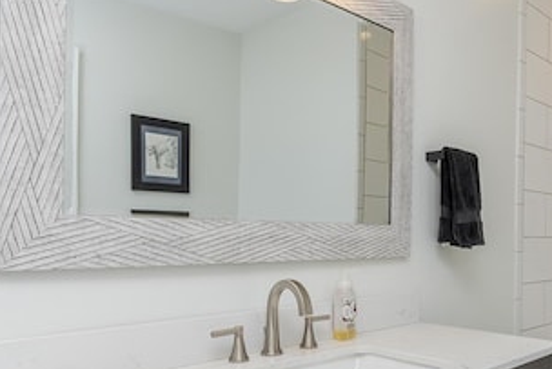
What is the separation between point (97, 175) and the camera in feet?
3.93

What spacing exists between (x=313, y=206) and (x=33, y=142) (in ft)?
2.17

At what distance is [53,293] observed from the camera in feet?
3.71

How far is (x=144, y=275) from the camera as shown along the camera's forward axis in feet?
4.07

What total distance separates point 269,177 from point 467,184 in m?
0.71

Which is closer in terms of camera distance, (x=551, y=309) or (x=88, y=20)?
(x=88, y=20)

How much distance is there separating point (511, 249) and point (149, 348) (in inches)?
59.6

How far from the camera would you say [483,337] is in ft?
4.69

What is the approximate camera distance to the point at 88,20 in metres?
1.22

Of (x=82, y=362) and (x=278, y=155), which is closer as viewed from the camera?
(x=82, y=362)

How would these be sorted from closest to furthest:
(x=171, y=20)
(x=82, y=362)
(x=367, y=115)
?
(x=82, y=362) < (x=171, y=20) < (x=367, y=115)

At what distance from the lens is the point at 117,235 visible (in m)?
1.19

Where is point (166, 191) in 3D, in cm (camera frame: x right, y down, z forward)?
(-22, 2, 129)

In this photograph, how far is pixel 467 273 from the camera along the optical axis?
1929 millimetres

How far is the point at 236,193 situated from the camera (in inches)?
54.5

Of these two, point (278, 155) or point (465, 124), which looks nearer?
point (278, 155)

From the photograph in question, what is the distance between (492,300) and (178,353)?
4.23 feet

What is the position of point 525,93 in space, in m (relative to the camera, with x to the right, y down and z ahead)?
(1.03, -0.38, 2.26)

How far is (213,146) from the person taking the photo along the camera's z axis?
4.51 ft

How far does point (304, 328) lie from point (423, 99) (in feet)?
2.86

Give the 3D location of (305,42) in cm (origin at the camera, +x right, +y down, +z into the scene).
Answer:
(9, -36, 156)

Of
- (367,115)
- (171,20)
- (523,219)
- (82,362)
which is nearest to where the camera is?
(82,362)

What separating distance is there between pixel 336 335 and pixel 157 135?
64 centimetres
